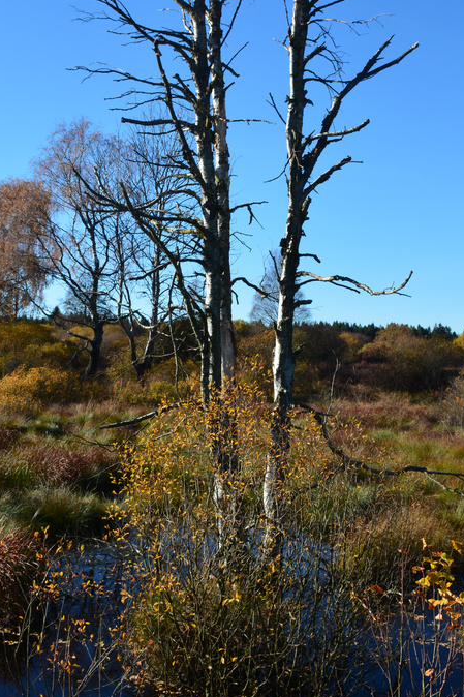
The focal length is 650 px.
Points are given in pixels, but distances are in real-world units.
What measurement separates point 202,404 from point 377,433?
10.6 m

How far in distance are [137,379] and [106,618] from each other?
14.6 m

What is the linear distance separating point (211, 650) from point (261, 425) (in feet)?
5.76

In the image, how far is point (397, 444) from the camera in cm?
1436

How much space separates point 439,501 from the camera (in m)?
10.7

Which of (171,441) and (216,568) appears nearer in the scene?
(216,568)

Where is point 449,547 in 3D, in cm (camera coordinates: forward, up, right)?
(894, -257, 281)

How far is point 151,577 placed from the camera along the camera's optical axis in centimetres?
500

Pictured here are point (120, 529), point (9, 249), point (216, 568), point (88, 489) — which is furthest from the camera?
point (9, 249)

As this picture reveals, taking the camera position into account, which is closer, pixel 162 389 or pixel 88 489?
pixel 88 489

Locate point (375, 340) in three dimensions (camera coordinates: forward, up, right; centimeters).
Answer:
(3339, 46, 720)

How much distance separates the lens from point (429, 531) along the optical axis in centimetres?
899

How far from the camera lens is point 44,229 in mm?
23188

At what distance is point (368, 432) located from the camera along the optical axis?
15.5 m

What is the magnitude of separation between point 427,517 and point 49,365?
16182 millimetres

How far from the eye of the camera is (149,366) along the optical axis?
922 inches

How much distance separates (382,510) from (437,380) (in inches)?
838

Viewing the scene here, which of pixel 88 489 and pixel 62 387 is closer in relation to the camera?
pixel 88 489

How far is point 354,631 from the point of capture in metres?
5.19

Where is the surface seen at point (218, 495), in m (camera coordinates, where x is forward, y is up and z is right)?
(4.99, -1.10, -0.11)

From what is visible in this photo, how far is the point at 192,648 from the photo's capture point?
4849mm

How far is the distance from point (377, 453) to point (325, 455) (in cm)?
718

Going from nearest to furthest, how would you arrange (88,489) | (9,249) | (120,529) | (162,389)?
(120,529), (88,489), (162,389), (9,249)
